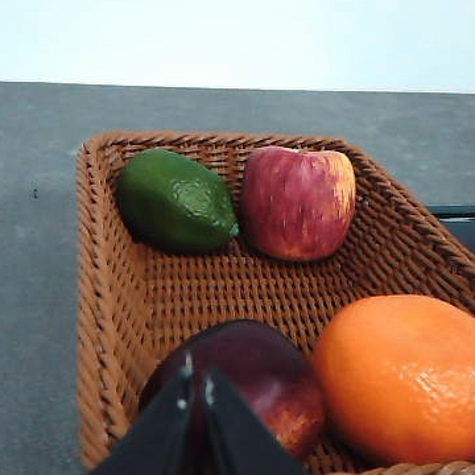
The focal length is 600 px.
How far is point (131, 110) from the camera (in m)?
0.642
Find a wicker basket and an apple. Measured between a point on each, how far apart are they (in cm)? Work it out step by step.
Wicker basket: pixel (147, 297), depth ≈ 33.8 cm
Apple: pixel (298, 194), depth ≈ 34.2 cm
Offset in the image plane ≈ 10.4 cm
Depth offset = 34.2 - 33.8 = 0.4 cm
Distance = sqrt(offset in the image plane^2 + depth offset^2) = sqrt(10.4^2 + 0.4^2) = 10.4 cm
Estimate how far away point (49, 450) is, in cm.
25.8
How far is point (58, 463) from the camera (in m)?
0.253
